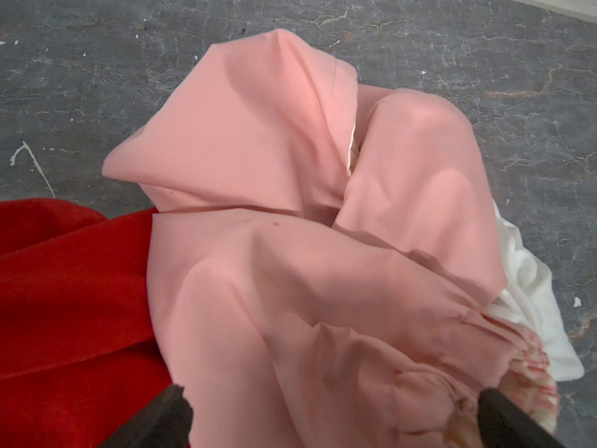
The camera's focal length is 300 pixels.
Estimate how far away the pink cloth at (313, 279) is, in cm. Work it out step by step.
Physical span ≈ 18.0 cm
Edges: (154, 330), (494, 223)
Span in pixels = √((494 − 154)² + (330 − 223)²) = 356 px
Distance from the camera = focal length × physical span / span in pixels = 300 × 18.0 / 356 = 15.2 cm
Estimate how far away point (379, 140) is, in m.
0.187
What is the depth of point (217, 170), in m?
0.172
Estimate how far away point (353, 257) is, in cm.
15.2
